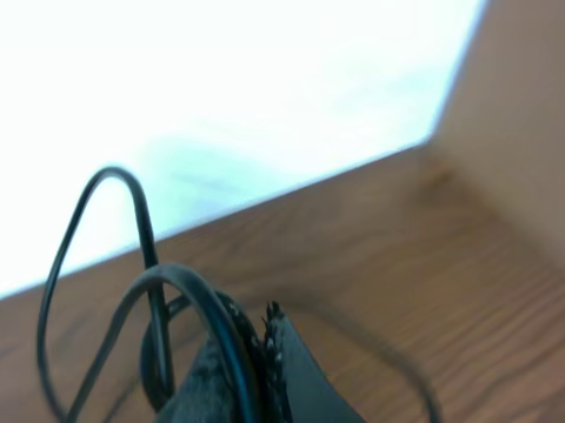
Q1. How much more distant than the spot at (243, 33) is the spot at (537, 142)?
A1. Approx. 4.5 inches.

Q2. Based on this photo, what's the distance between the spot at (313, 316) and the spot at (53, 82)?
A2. Approx. 13.1 inches.

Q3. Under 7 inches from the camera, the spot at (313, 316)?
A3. No.

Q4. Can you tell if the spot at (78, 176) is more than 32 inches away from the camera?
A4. No.

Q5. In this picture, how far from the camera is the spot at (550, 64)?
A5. Approx. 16.4 inches.

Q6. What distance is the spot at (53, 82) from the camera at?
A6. Approx. 11.2 inches.

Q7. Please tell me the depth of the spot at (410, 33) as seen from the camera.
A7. Approx. 17.5 inches.

